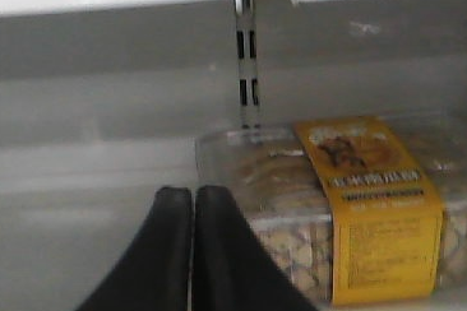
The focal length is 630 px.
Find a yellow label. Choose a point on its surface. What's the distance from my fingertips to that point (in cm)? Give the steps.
Where the fingertips would meet: pixel (195, 232), depth ≈ 12.0 cm
Yellow label: pixel (383, 200), depth ≈ 42.1 cm
Ahead = object depth - fingertip depth = 42.1 - 12.0 = 30.1 cm
Right of the fingertips ≈ 12.5 cm
Down from the fingertips ≈ 5.3 cm
Total distance = sqrt(ahead^2 + right^2 + down^2) = sqrt(30.1^2 + 12.5^2 + 5.3^2) = 33.0 cm
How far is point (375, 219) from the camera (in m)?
0.418
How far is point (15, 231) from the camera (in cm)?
60.5
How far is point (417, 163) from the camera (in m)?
0.467
